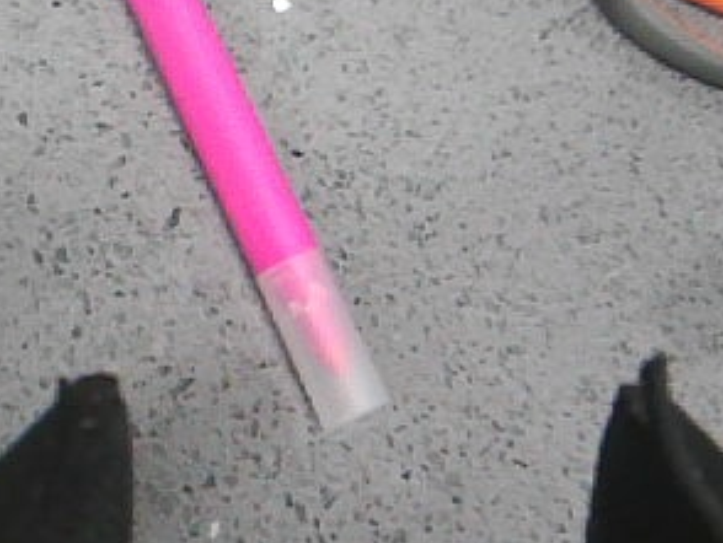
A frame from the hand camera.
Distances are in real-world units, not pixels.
The segment joining the point at [670, 160] and the point at [141, 18] has a length of 14.9 cm.
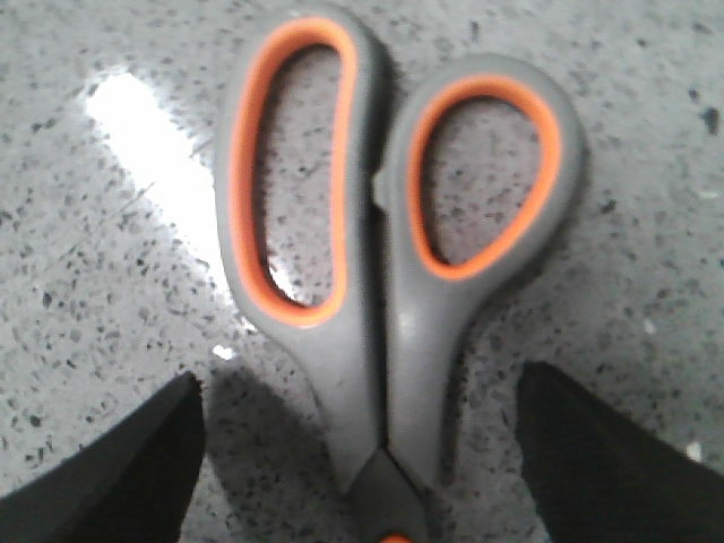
The segment joining the point at [465, 121] and the point at [101, 255] has a length of 9.0 cm.
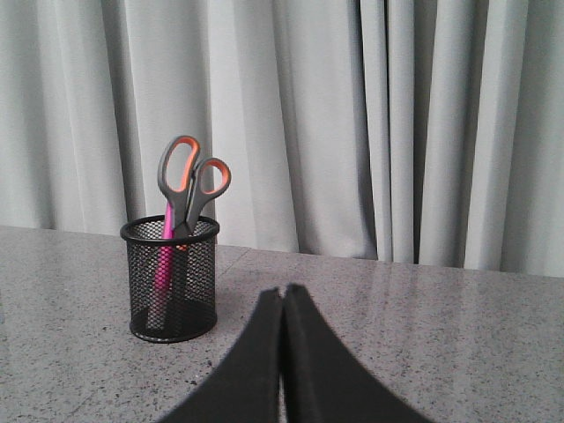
The segment joining the point at [280, 323] and the point at [63, 115] has a length of 75.7 cm.
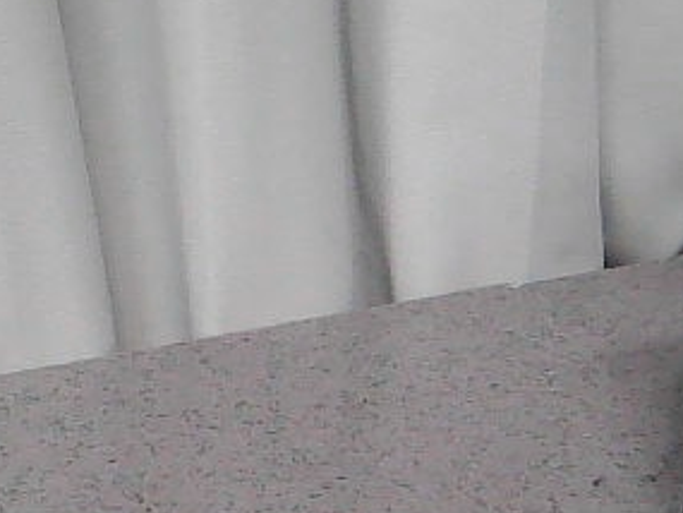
The segment joining the point at [44, 423] and the point at [13, 37] has a length of 17.4 cm.
